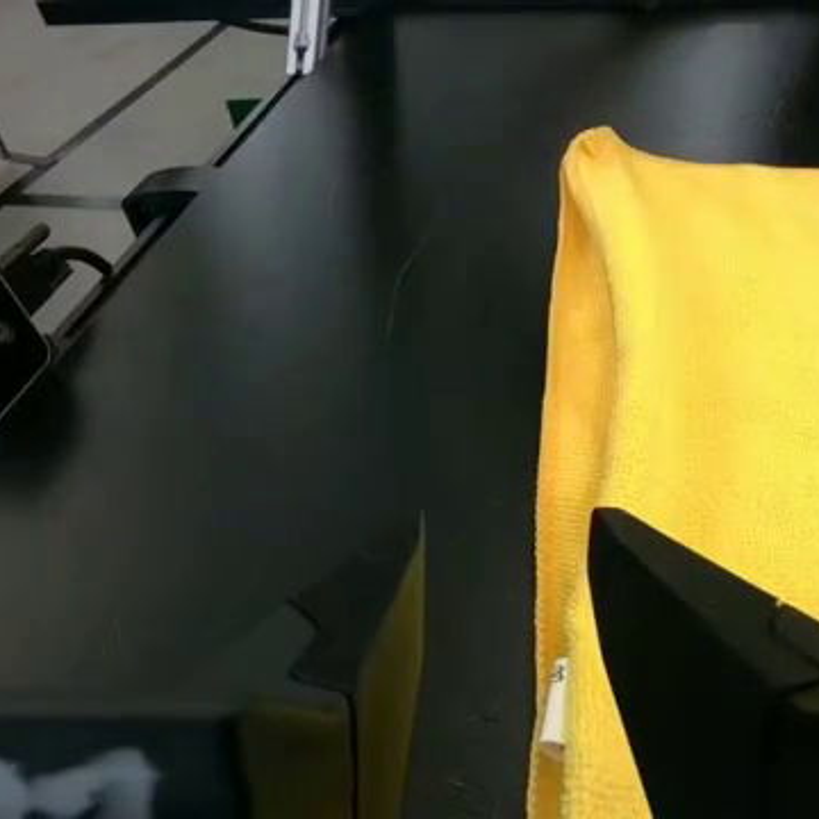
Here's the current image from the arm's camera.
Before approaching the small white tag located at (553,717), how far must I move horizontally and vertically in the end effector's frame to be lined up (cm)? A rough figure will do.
right: 2, down: 7
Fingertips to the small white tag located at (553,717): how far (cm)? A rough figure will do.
8
